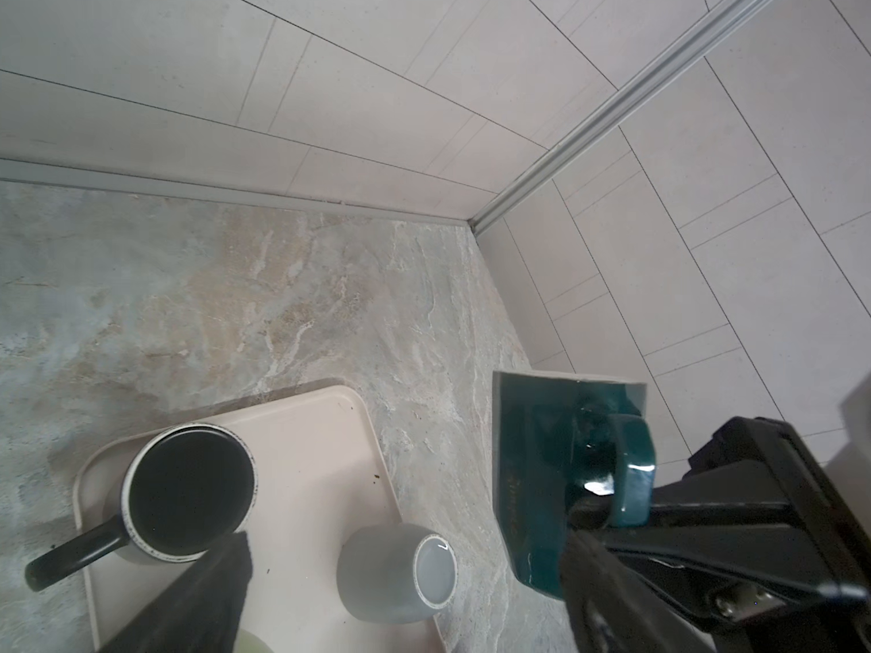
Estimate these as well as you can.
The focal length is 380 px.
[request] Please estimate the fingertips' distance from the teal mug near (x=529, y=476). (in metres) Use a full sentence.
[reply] The teal mug near (x=529, y=476) sits 0.133 metres from the gripper's fingertips.
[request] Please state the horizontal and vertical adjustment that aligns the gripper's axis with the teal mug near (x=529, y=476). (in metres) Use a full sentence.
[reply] The alignment correction needed for the teal mug near (x=529, y=476) in the gripper's frame is 0.068 metres to the right and 0.071 metres down.
